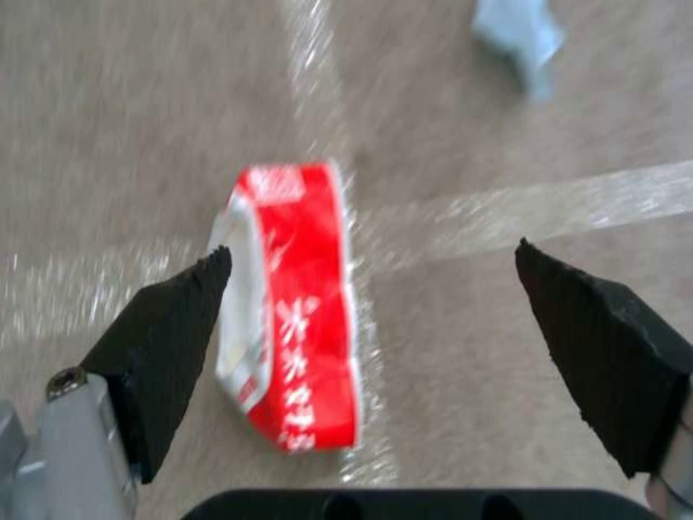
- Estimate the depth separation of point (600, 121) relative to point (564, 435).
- 5.5cm
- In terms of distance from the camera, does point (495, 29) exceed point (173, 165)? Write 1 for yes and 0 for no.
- 1
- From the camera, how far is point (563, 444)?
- 27.9cm
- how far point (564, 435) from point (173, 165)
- 33.6cm
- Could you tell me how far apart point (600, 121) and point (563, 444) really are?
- 22.8cm
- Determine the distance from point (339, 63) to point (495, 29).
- 14.6cm
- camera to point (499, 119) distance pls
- 31.1cm
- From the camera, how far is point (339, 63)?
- 28.6cm
